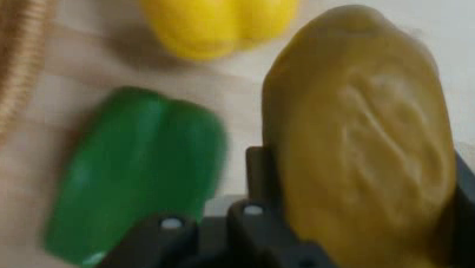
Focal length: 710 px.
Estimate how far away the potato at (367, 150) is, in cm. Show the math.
Physical span ≈ 4.0 cm
Opposite edges: (275, 150), (454, 150)
Span in the image = 454 - 275 = 179 px
Distance from the camera = focal length * physical span / span in the image = 710 * 4.0 / 179 = 15.9 cm
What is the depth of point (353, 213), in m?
0.15
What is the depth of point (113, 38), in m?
0.34
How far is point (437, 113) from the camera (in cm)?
16.1
